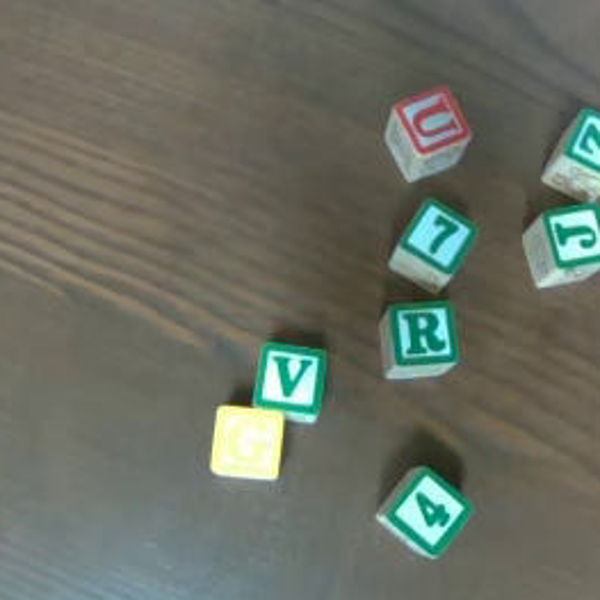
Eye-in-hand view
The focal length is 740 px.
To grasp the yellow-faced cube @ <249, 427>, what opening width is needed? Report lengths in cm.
It measures about 3.0 centimetres.

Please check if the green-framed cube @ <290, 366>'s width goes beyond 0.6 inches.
yep

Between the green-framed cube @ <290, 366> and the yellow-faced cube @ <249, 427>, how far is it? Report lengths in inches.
It comes to 1.3 inches.

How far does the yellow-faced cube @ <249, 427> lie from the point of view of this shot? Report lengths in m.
0.332 metres.

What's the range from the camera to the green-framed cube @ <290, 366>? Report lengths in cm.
Maybe 33.7 centimetres.

